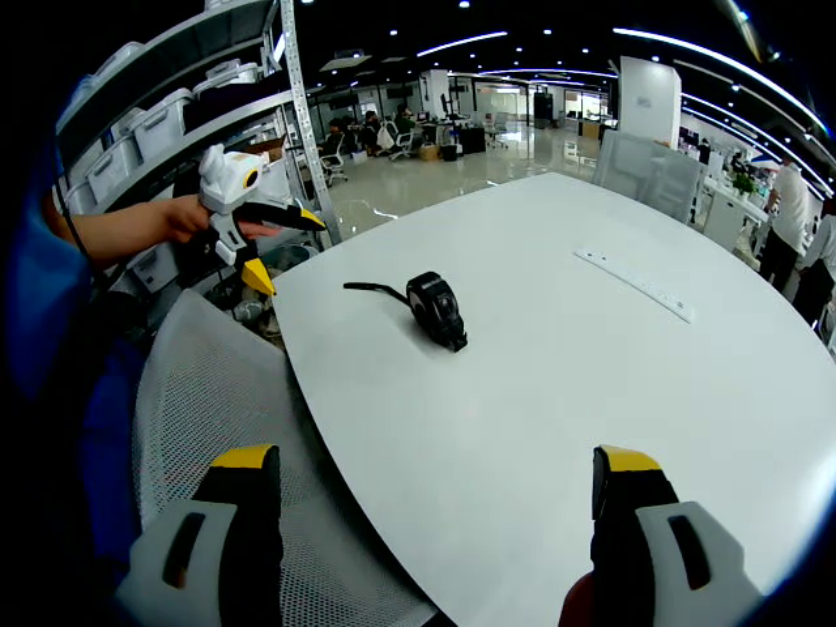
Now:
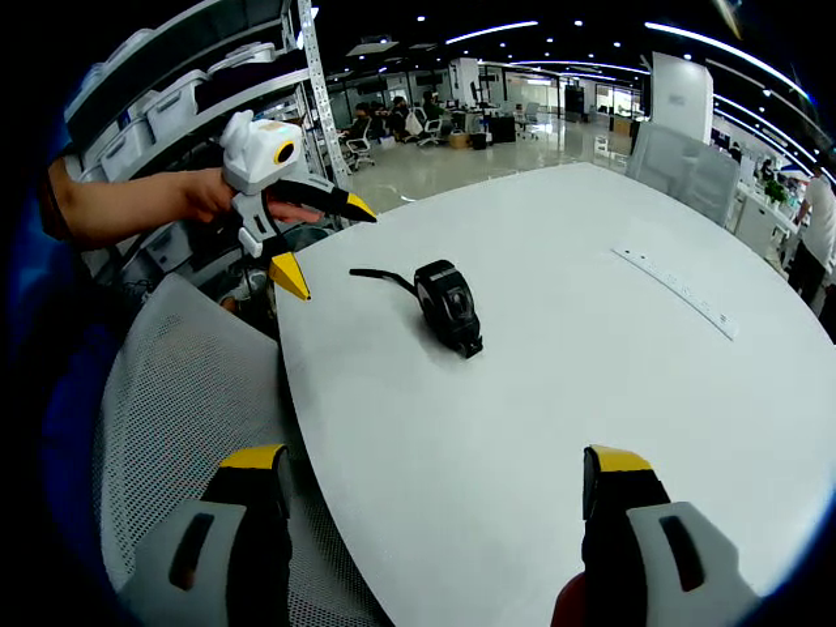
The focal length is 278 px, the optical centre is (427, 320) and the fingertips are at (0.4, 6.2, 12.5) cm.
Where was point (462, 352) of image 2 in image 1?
[451, 347]
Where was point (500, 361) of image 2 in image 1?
[487, 358]
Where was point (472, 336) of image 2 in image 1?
[458, 333]
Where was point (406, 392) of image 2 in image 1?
[402, 389]
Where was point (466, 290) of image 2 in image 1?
[451, 295]
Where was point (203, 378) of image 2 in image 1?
[224, 382]
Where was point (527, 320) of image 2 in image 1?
[504, 319]
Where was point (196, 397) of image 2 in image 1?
[222, 398]
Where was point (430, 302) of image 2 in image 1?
[422, 307]
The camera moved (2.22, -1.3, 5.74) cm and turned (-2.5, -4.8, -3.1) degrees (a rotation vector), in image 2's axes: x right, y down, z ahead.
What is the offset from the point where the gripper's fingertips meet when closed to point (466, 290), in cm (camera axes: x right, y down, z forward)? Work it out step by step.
Match in image 1: (451, 295)
Lens distortion: too large to triangulate
Depth ≈ 30.0 cm
Right of the camera = (x − centre x) × depth ÷ focal length = (466 − 427) × 30.0 ÷ 278 = 4.2 cm
Down from the camera = (y − centre y) × depth ÷ focal length = (290 − 320) × 30.0 ÷ 278 = -3.2 cm
Offset = (right, down, depth) − fingertips = (4.2, -3.2, 30.0) − (0.4, 6.2, 12.5) = (3.8, -9.4, 17.5) cm
Is that point where the fingertips would close? no
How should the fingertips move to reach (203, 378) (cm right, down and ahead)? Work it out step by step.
Match in image 1: (224, 382)
Lens distortion: too large to triangulate
Depth ≈ 22.1 cm
Right of the camera ≈ -24.1 cm
Down from the camera ≈ 6.2 cm
Offset = (right, down, depth) − fingertips = (-24.1, 6.2, 22.1) − (0.4, 6.2, 12.5) = (-24.5, 0.0, 9.6) cm
Is that point where the fingertips would close? no
